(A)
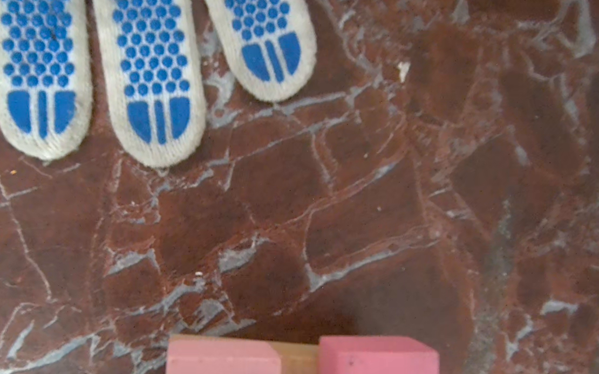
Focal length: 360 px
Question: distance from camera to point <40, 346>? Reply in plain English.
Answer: The distance between the camera and point <40, 346> comes out to 3.8 inches.

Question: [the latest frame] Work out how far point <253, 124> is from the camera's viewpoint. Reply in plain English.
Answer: From the lens, point <253, 124> is about 4.9 inches away.

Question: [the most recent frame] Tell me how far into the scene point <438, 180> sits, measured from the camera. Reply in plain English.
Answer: The estimated depth of point <438, 180> from the camera is 5.6 inches.

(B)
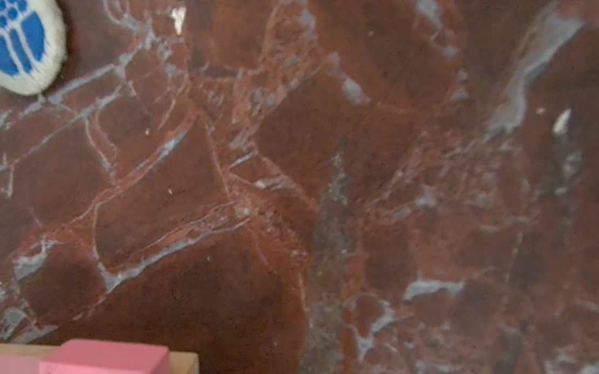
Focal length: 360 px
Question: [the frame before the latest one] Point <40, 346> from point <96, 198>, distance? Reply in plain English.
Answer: The direct distance between point <40, 346> and point <96, 198> works out to 1.9 inches.

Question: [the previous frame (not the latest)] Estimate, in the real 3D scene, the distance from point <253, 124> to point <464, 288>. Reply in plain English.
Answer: The actual distance between point <253, 124> and point <464, 288> is close to 3.6 inches.

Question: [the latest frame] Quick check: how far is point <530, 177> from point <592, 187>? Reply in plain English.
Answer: The Euclidean distance from point <530, 177> to point <592, 187> measures 0.6 inches.

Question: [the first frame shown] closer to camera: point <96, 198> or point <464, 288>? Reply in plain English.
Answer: Comparing point <96, 198> and point <464, 288>, the smaller distance from the camera belongs to point <96, 198>.

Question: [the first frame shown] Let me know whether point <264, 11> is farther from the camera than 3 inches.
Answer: yes

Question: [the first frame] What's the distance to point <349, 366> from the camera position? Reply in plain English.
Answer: From where the picture was taken, point <349, 366> is about 3.8 inches away.

